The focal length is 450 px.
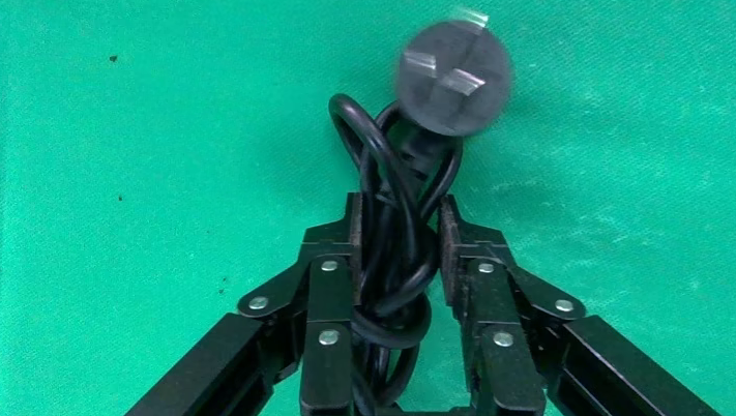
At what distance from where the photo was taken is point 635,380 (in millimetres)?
90

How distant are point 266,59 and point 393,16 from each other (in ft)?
0.168

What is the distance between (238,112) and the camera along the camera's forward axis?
0.589ft

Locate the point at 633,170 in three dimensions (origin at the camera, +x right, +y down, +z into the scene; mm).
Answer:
(102, -15, 171)

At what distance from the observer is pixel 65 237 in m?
0.199

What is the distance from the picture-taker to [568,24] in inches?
6.35

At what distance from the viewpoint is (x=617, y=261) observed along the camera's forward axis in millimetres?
180

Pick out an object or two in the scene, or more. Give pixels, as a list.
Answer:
- power cord [390, 191]

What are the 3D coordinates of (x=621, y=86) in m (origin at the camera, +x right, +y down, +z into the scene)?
(0.094, -0.045, 0.164)

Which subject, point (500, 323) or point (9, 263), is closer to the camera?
point (500, 323)

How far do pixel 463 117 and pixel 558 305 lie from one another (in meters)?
0.062

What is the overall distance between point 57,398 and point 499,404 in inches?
9.11

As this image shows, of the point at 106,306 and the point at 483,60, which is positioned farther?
the point at 106,306

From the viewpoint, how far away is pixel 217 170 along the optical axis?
0.186m

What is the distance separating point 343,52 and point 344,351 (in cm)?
11.8

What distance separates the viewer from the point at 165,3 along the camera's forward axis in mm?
172

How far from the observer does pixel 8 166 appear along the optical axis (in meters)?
0.194
